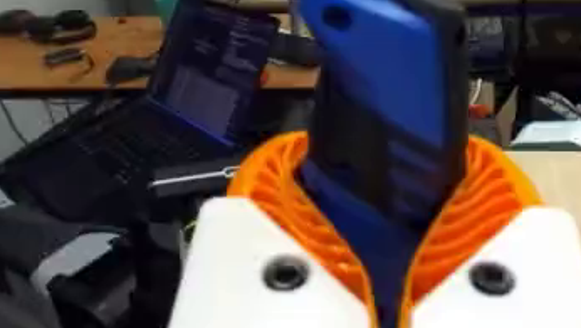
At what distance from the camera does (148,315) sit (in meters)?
0.348

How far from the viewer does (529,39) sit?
8.096ft

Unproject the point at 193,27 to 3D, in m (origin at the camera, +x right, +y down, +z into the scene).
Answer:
(-0.164, -0.234, 1.065)

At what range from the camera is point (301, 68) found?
1.550 metres

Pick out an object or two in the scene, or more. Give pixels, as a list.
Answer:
- handle [387,120]

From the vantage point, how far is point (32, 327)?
477 mm

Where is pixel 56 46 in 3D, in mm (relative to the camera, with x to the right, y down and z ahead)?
(-698, -358, 1925)

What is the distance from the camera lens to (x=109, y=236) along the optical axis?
0.451 m

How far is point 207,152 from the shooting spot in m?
0.958

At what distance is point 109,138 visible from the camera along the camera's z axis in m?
1.065

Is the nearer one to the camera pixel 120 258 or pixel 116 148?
pixel 120 258

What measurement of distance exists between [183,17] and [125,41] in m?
0.871

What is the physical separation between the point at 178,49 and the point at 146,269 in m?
0.814

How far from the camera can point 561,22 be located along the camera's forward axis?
242.2 cm

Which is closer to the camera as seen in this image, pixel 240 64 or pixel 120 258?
pixel 120 258

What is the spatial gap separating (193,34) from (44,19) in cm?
120.9

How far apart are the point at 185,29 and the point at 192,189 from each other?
0.857 meters

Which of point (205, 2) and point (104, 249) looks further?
point (205, 2)
